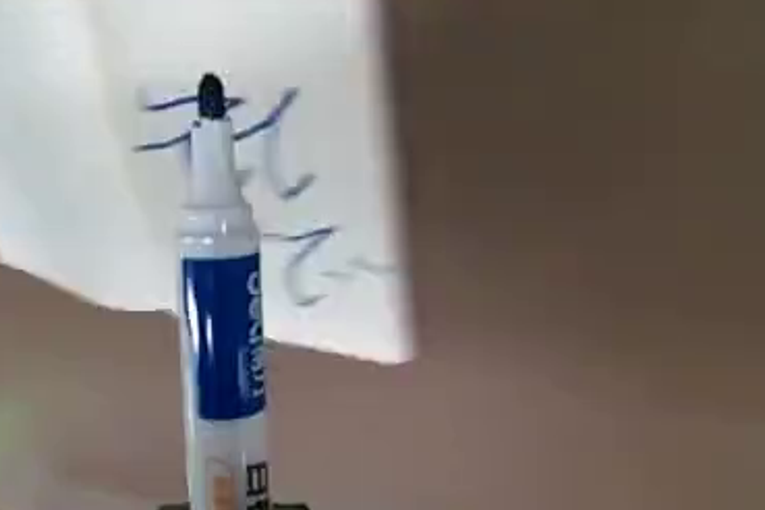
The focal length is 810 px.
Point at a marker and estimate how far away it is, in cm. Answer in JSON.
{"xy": [218, 231], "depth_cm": 12.4}
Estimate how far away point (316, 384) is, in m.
0.451
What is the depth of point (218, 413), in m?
0.128
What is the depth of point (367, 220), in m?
0.359
